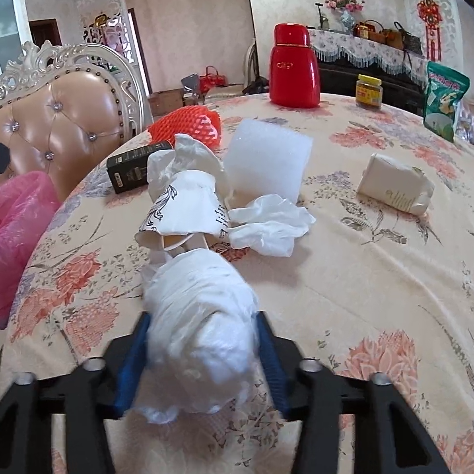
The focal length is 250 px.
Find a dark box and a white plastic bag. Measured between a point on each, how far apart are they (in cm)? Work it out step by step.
Dark box: pixel (125, 168), depth ≈ 27.0 cm
White plastic bag: pixel (271, 218), depth ≈ 16.9 cm
Offset across the image ≈ 16.2 cm
Depth offset = 27.0 - 16.9 = 10.1 cm
Straight-line distance = √(offset across the image² + depth offset²) = √(16.2² + 10.1²) = 19.1 cm
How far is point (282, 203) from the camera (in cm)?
17.1
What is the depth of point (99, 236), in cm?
23.6
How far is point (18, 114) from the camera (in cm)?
40.1
